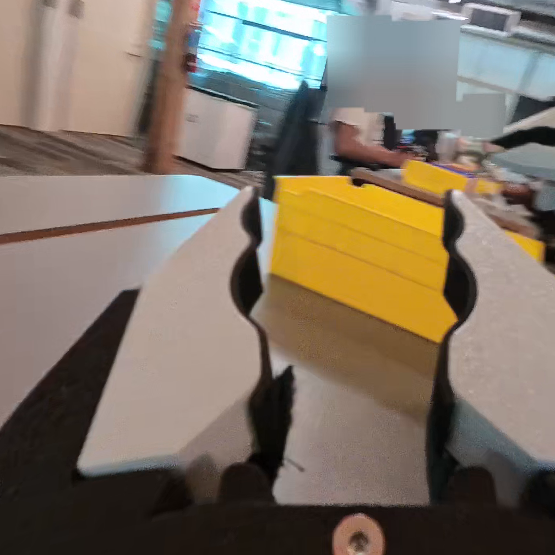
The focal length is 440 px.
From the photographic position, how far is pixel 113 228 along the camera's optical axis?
19.49 inches

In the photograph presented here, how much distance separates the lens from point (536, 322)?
78 mm

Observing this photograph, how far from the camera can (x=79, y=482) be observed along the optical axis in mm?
68

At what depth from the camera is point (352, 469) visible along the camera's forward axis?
24.3cm

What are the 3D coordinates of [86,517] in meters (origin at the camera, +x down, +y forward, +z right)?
(0.029, 0.064, -0.022)

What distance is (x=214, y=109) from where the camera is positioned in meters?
4.485

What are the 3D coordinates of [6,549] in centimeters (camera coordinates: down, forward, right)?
(3.1, 6.2, -3.0)

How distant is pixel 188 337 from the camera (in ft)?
0.282

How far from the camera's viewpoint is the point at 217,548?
54mm

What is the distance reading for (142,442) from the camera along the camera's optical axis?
0.232 ft

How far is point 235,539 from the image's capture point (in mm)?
55
